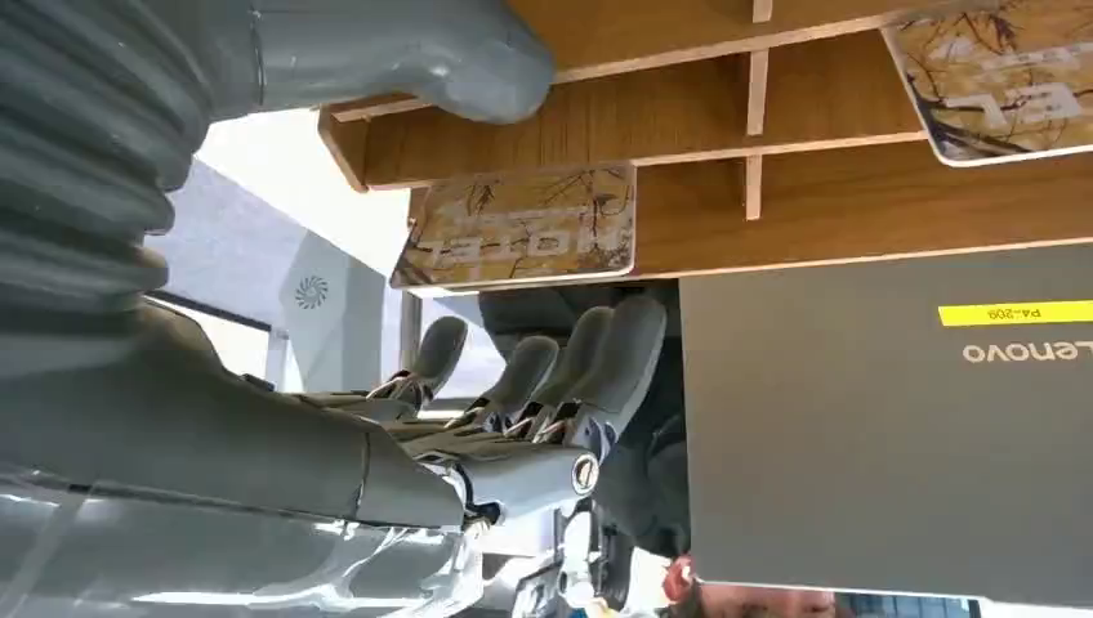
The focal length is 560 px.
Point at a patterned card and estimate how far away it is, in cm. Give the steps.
Pixel: (513, 228)
Opposite edges: (410, 237), (633, 219)
Apparent span = sqrt((633 - 410)**2 + (237 - 219)**2) = 224 px
Physical span ~ 5.4 cm
Depth = focal length * physical span / apparent span = 560 * 5.4 / 224 = 13.5 cm
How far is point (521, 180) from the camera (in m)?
0.143
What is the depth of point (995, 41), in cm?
9.5
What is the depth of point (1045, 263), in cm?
32.1
